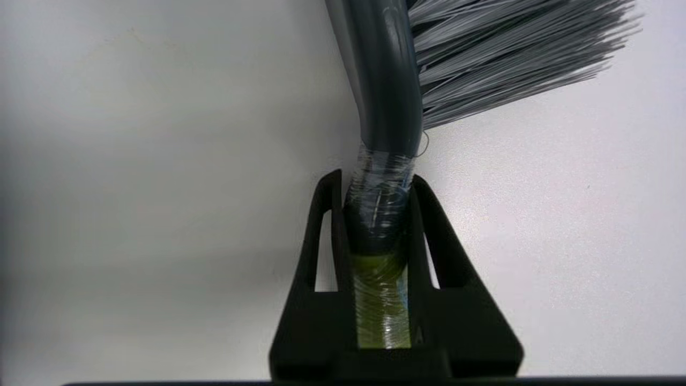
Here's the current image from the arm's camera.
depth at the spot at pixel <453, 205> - 133 millimeters
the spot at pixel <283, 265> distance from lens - 133 millimeters
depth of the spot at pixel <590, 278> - 142 millimeters
